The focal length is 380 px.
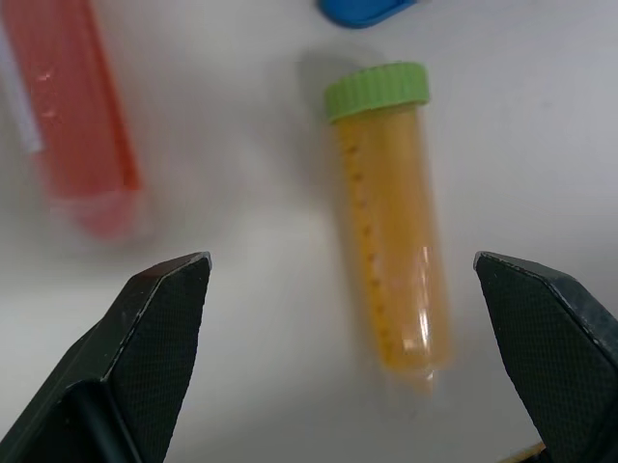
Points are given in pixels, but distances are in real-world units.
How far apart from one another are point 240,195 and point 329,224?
3.5 cm

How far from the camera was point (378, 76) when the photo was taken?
0.115 meters

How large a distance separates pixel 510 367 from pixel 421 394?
0.260ft

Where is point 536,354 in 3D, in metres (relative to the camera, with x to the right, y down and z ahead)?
(0.045, 0.024, 0.075)

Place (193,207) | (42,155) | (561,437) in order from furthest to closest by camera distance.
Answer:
(193,207) → (42,155) → (561,437)

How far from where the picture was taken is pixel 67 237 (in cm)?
12.7

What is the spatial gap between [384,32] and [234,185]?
0.080 m

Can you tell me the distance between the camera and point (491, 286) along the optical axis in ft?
0.302

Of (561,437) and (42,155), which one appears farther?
(42,155)

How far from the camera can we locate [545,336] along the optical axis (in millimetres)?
72

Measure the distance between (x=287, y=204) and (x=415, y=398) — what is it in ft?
0.312

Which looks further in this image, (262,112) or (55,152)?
(262,112)

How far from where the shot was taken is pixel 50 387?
0.056 meters

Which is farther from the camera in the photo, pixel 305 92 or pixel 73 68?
pixel 305 92

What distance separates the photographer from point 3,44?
0.101m

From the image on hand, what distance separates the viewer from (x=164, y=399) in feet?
0.231

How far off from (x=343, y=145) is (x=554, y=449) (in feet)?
0.316

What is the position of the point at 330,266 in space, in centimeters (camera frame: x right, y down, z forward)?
(0.8, 1.3, 14.6)

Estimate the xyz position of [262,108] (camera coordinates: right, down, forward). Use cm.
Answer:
(-1.7, -4.4, 13.5)

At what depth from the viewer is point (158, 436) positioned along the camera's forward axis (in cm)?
6.8

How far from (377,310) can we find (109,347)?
0.094m

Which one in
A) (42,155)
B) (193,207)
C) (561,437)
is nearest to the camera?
(561,437)

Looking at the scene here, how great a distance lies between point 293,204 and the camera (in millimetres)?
141
